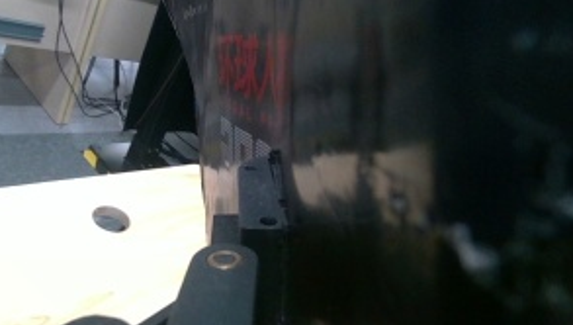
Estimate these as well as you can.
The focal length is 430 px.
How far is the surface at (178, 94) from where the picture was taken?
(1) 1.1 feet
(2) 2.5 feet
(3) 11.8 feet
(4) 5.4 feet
(4) 5.4 feet
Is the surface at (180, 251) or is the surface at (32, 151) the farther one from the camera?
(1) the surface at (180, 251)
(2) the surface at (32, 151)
(2) the surface at (32, 151)
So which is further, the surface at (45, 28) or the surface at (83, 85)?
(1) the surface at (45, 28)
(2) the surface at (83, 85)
(2) the surface at (83, 85)
